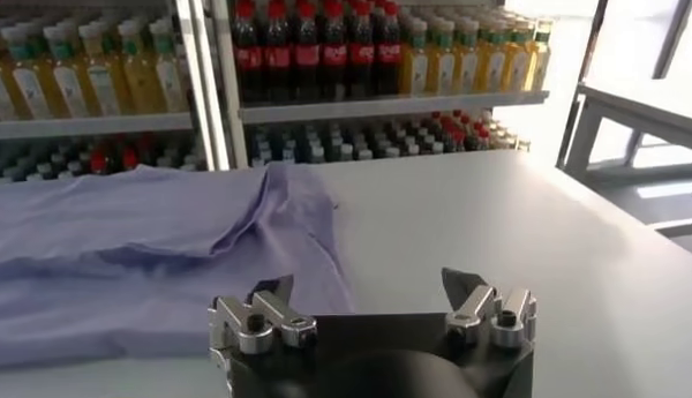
Query: I'd like to know which is nearer the camera: the surface at (143, 169) or the shirt at pixel (136, 258).
Result: The shirt at pixel (136, 258).
Query: How far back from the lens is the surface at (578, 145) in centimeters?
Result: ~98.4 centimetres.
Query: Nearer to camera: the surface at (441, 160), or the surface at (143, 223)?
Result: The surface at (143, 223).
Query: Depth to the surface at (40, 163), please. (in centimeters)
Result: ~107.9 centimetres.
Query: Tell me how far it is between the surface at (143, 169) and the shirt at pixel (136, 258). (in centimeters)
Result: ~18.5 centimetres.
Query: Would you say the surface at (569, 333) or the surface at (343, 79) is farther from the camera?
Result: The surface at (343, 79).
Query: Roughly how far is the surface at (343, 79) from the surface at (441, 160) in the actual scene in centimeters?
Result: ~57.3 centimetres.
